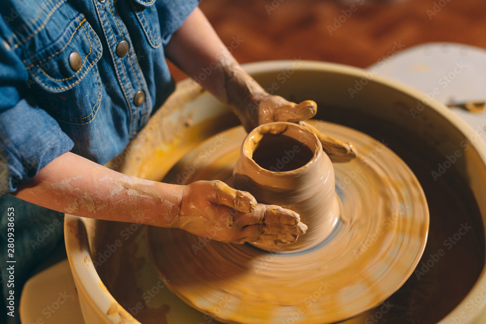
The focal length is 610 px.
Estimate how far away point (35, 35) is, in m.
0.589
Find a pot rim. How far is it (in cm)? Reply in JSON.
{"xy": [280, 174], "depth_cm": 64.8}
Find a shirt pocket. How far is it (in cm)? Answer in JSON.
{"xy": [67, 73], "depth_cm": 63.0}
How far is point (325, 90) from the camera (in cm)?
92.2
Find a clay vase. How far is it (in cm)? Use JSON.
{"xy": [290, 179], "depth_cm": 65.0}
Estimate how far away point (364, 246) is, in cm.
71.0
